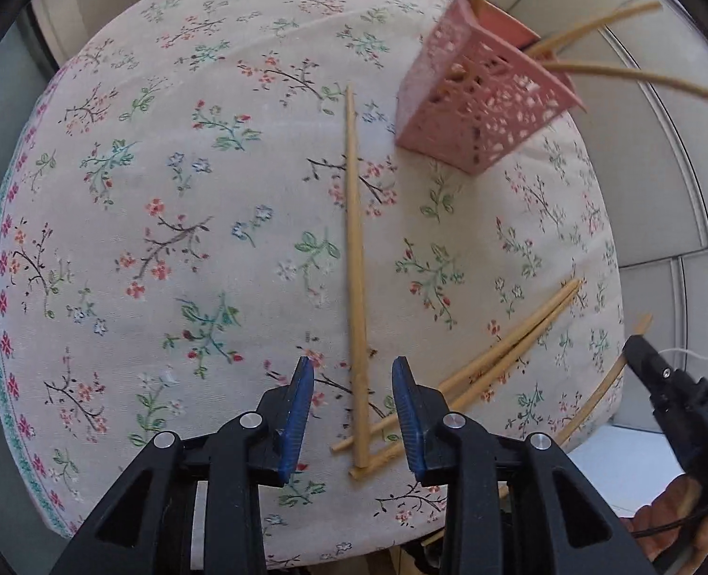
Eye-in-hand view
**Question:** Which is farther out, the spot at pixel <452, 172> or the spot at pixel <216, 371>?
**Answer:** The spot at pixel <452, 172>

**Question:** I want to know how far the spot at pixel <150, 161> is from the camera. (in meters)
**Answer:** 0.128 meters

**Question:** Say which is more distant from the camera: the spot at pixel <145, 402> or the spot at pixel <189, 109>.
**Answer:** The spot at pixel <189, 109>

